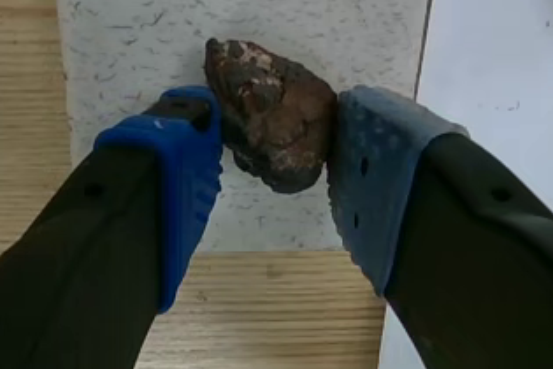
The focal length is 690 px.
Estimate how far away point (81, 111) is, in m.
0.119
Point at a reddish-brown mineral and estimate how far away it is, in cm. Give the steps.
Location: (278, 109)
Edge pixels: (214, 94), (329, 146)
Size in the image = sqrt((329 - 214)**2 + (146 - 94)**2) = 126 px
Actual size ~ 2.4 cm
Distance = focal length * actual size / size in the image = 690 * 2.4 / 126 = 13.1 cm
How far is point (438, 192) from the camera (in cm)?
10.3
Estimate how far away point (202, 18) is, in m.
0.113
